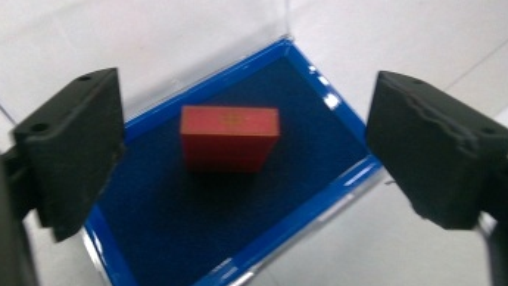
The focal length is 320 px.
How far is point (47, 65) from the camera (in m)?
0.178
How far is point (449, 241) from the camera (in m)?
0.148
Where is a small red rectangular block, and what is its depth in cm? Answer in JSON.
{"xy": [231, 137], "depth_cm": 10.8}
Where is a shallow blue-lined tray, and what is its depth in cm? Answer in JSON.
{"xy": [324, 185], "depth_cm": 14.2}
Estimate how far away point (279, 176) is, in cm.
14.3
